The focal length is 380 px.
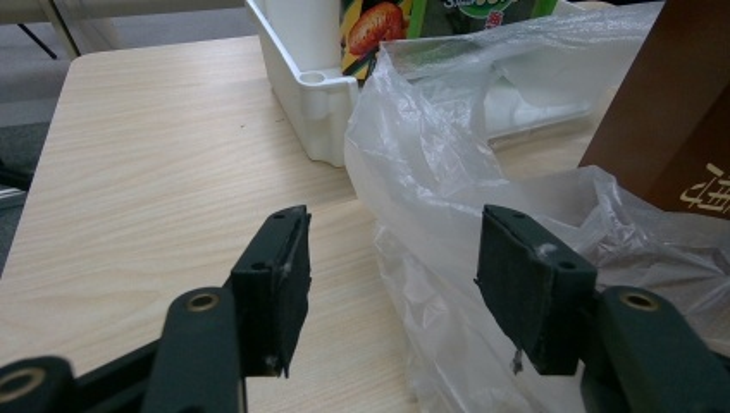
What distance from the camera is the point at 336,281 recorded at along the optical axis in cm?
22.3

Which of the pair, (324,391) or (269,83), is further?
(269,83)

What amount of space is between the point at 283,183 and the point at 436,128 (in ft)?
0.473

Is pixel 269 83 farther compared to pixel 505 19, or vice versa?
pixel 269 83

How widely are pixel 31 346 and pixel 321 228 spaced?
162 millimetres

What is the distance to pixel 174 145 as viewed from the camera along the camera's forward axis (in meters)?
0.307

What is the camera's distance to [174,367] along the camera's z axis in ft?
0.176

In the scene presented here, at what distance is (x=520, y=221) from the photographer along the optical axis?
8.8 cm

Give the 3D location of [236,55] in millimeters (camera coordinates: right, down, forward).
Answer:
(-148, -175, 431)

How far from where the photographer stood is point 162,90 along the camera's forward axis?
368 millimetres

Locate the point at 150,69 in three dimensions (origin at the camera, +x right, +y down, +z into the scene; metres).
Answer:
(-0.229, -0.147, 0.397)

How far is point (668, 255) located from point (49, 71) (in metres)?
2.166

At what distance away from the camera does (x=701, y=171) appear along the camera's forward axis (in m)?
0.111

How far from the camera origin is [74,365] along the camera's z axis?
0.591ft

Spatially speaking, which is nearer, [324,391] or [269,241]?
[269,241]

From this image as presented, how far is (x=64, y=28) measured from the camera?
1.240m

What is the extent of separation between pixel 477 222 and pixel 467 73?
12.6cm

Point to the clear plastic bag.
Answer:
(448, 164)
